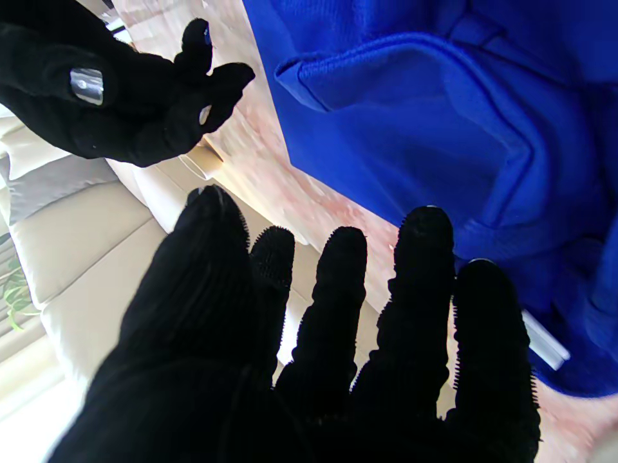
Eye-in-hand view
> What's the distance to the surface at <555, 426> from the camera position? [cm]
27 cm.
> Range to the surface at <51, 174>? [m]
0.67 m.
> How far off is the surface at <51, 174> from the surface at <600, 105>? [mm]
824 mm.
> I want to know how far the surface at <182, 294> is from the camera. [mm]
63 mm.
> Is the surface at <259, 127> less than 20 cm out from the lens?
No.
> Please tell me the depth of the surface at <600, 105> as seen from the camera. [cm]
13 cm.
